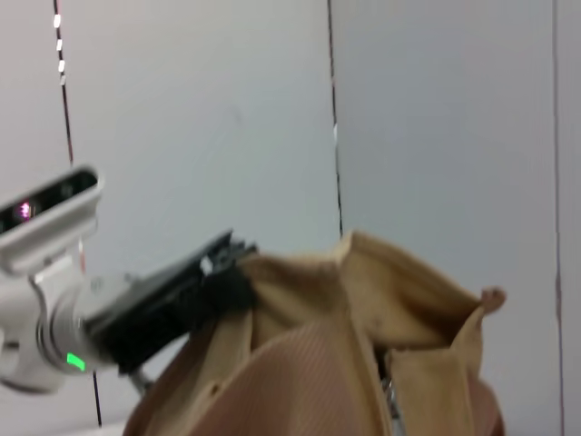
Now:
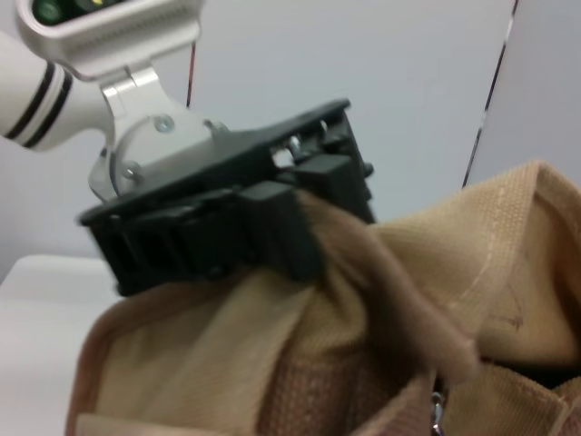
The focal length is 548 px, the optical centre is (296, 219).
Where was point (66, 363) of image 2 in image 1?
out of view
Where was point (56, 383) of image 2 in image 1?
out of view
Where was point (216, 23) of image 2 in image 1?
[104, 201]
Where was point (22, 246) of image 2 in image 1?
out of view
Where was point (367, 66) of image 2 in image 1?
[241, 202]
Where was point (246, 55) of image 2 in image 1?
[136, 220]
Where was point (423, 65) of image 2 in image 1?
[287, 190]
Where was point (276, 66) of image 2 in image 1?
[165, 222]
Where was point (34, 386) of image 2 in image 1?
out of view
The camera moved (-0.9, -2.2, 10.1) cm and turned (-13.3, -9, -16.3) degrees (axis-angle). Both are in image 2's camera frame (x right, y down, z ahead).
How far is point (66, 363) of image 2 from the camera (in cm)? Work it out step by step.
In image 1: out of view, so can't triangulate
Estimated depth ≈ 53.8 cm
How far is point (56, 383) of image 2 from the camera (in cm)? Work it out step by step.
In image 1: out of view, so can't triangulate
Estimated depth ≈ 51.2 cm
